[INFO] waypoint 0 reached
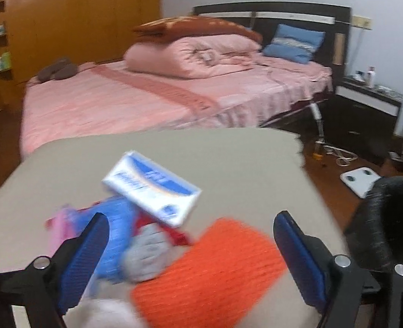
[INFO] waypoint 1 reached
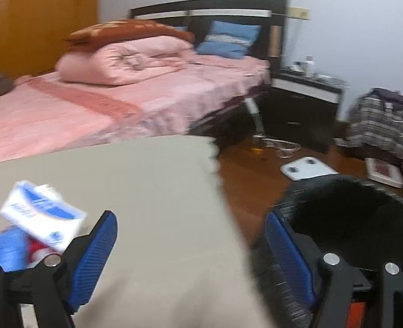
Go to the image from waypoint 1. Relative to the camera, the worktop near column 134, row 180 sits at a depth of thirty-seven centimetres.
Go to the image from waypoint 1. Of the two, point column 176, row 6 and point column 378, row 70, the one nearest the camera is point column 378, row 70.
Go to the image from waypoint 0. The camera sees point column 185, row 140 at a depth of forty-six centimetres.
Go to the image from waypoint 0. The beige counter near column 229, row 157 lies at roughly forty-two centimetres from the camera.
